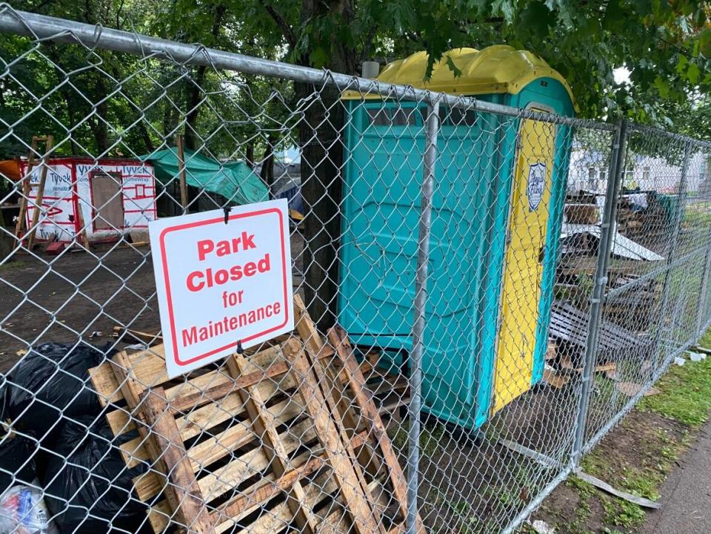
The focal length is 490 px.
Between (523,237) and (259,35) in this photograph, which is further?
(259,35)

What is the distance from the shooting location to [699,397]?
14.7 ft

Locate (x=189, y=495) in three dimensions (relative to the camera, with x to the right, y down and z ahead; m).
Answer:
(-0.64, 0.88, 1.87)

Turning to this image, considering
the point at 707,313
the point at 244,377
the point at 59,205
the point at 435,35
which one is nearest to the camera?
the point at 244,377

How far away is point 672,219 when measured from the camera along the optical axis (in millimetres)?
4152

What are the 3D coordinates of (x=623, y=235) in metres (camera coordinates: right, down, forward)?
(2.63, -0.31, 4.78)

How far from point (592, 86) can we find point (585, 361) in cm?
232

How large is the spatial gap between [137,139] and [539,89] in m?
15.1

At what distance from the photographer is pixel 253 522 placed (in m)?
2.08

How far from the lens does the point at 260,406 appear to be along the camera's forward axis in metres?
2.16

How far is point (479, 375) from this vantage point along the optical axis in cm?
328

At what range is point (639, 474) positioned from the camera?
342 centimetres

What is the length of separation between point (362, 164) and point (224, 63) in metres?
2.38

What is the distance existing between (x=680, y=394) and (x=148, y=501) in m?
4.63

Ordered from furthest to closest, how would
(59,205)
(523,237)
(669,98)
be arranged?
(59,205)
(669,98)
(523,237)

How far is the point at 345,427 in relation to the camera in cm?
260

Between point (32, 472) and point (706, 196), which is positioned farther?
point (706, 196)

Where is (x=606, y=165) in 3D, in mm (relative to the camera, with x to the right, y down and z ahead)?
(1775, -716, 3453)

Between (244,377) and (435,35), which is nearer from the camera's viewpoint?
(244,377)

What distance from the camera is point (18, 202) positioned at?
12305 mm

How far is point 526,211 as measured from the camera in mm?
3281

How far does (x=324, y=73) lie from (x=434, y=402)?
2.60 meters

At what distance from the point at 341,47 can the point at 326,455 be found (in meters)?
2.86
